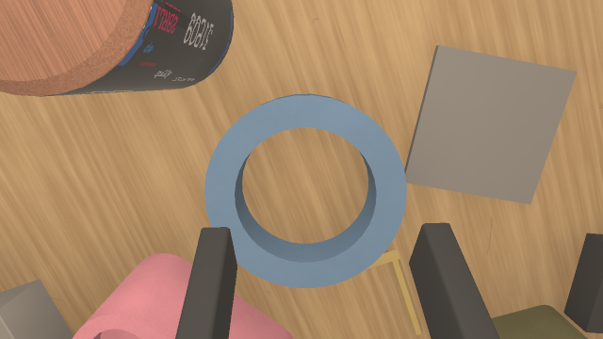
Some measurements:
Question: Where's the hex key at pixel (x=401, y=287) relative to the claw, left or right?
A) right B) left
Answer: A) right

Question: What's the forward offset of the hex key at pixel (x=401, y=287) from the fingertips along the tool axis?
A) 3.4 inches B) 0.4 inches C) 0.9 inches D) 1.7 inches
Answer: D) 1.7 inches

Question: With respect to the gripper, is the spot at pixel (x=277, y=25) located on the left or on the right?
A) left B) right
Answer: A) left

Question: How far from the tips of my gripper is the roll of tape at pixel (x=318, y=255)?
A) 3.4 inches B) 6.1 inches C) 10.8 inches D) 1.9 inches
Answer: A) 3.4 inches

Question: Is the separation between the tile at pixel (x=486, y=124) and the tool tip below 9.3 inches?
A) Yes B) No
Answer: A) Yes

